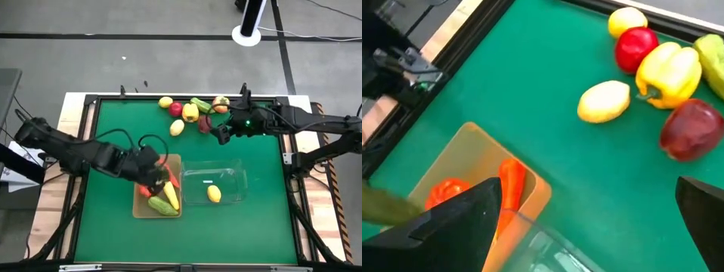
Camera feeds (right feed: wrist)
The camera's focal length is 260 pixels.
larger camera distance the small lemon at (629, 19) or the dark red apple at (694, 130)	small lemon
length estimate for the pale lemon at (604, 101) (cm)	8.0
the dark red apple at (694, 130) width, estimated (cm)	7.5
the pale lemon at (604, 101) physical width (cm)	5.6
